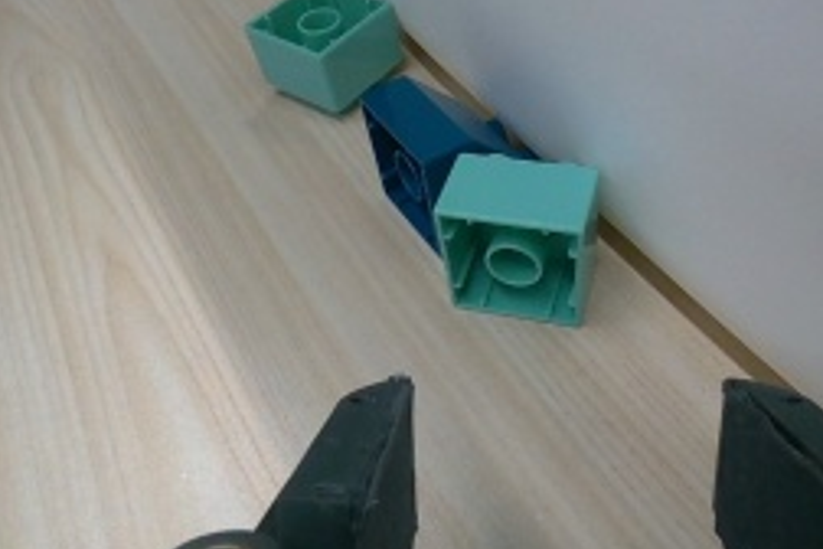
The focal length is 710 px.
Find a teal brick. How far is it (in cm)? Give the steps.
Position in the image: (517, 204)
Endpoints: (440, 231), (592, 247)
Apparent size = √((592 - 440)² + (247 - 231)²) = 153 px
Physical size ≈ 3.3 cm
Distance from the camera = focal length · physical size / apparent size = 710 · 3.3 / 153 = 15.3 cm
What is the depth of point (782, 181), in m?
0.114
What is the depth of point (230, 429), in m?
0.158
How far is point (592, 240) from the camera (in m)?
0.160
